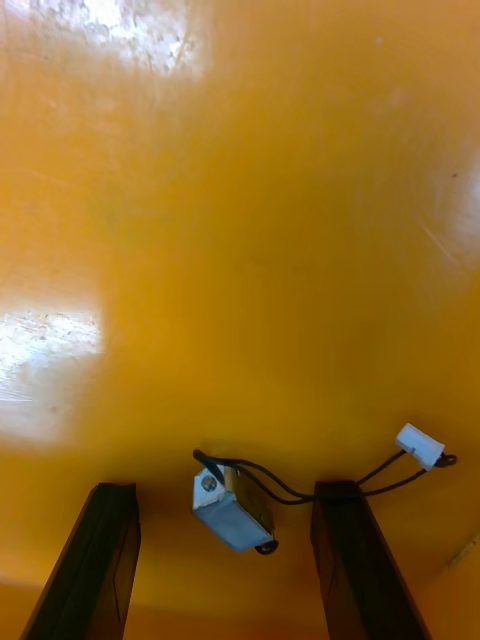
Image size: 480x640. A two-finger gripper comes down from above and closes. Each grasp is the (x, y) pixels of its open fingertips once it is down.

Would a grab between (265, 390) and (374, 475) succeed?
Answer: No

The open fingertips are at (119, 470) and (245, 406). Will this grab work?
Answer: No

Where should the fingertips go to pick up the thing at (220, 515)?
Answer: [[174, 523], [294, 470]]

